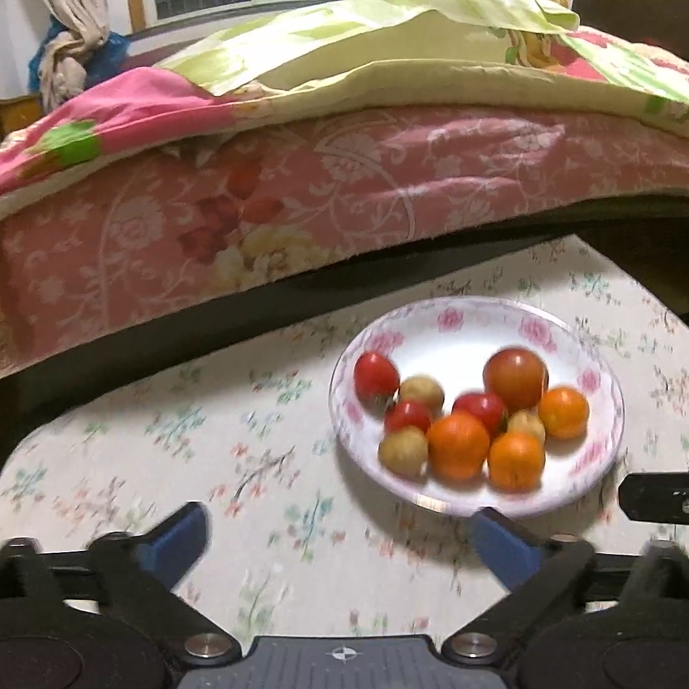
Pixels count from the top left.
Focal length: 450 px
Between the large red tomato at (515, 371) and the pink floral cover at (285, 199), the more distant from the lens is the pink floral cover.
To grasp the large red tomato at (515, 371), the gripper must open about 4.0 cm.
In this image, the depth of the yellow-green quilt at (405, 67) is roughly 27.0 cm.
